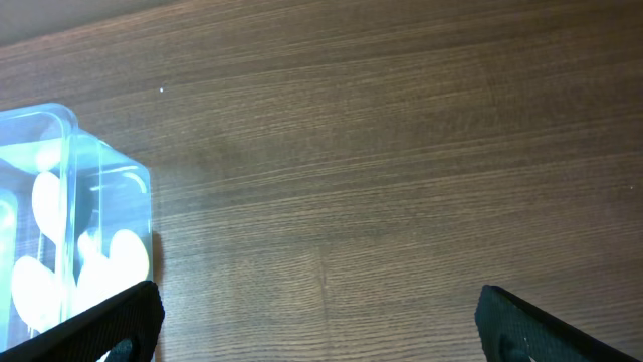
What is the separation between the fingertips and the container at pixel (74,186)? 0.191 metres
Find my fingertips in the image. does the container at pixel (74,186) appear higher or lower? higher
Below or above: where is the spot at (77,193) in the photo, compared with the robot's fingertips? above
